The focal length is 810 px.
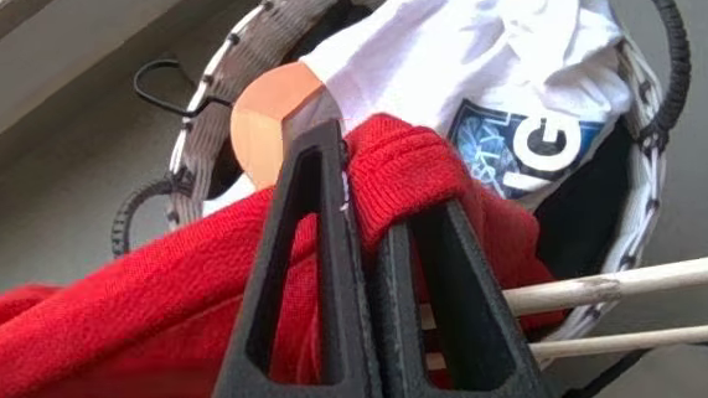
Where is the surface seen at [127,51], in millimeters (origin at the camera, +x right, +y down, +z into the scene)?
(-281, -182, 972)

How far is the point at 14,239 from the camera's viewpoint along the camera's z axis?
100.1 centimetres

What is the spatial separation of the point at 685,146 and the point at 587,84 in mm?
393

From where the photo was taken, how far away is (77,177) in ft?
3.310

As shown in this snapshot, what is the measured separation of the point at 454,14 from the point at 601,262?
21.3 centimetres

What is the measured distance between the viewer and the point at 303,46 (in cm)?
70.1

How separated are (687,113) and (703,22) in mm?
109

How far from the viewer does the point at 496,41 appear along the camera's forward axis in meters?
0.608

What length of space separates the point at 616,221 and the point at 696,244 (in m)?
0.340

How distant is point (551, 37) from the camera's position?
22.89 inches

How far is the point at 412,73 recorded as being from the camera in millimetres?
622

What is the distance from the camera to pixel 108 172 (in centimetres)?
100.5

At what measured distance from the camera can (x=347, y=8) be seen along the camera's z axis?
701mm

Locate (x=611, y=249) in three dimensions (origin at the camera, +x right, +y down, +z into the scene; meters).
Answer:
(0.186, 0.037, 0.610)

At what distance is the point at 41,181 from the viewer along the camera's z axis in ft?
3.319

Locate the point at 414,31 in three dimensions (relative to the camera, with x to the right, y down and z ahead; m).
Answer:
(0.045, -0.129, 0.623)
